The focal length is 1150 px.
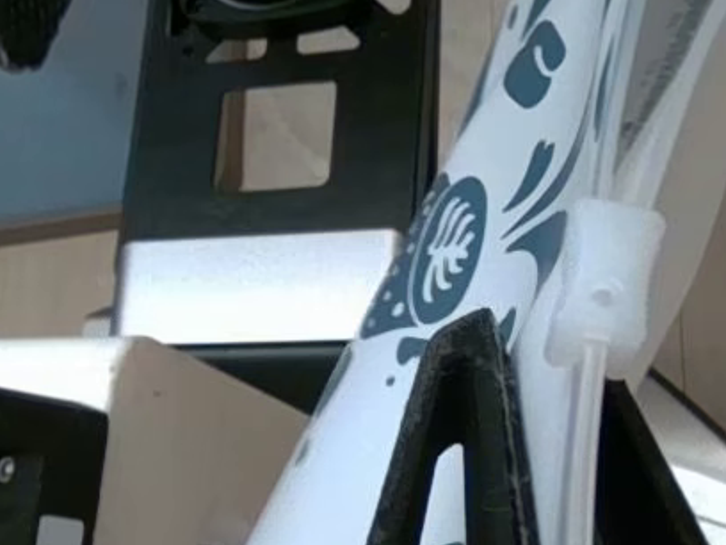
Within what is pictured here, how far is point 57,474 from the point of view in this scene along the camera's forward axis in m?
0.260

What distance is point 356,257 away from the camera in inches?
21.05

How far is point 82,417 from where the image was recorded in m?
0.268

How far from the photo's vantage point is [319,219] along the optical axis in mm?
551

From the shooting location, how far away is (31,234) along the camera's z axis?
1524 millimetres

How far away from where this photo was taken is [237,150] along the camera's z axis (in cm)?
60.0
